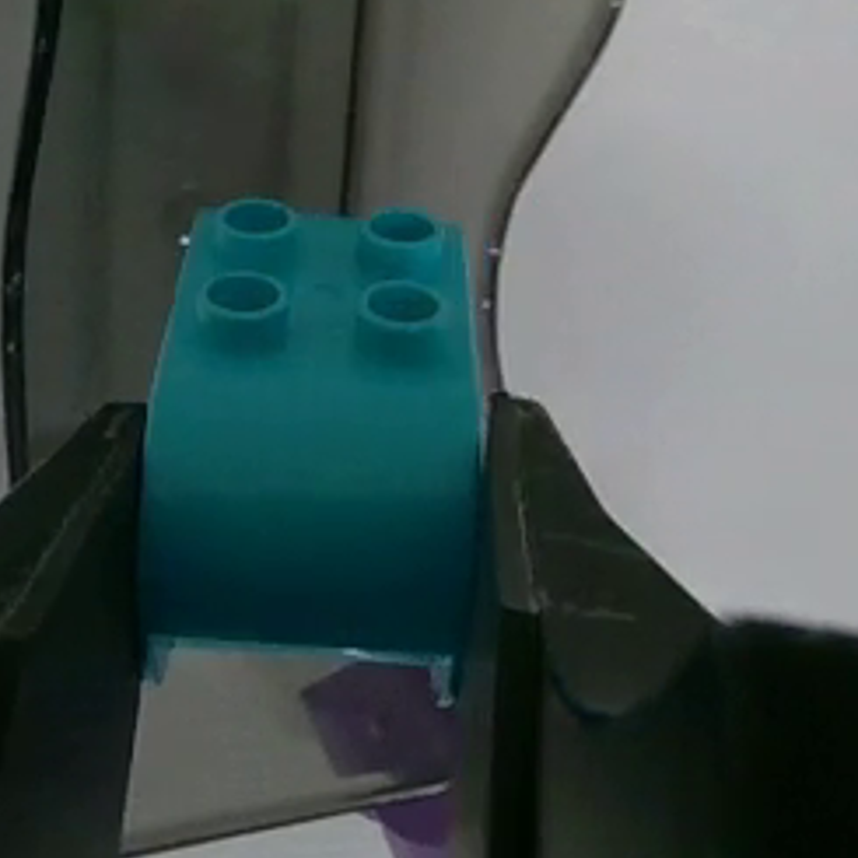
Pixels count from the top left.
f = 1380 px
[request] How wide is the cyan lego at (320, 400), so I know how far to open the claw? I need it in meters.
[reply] 0.03
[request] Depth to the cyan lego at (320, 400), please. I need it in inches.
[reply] 5
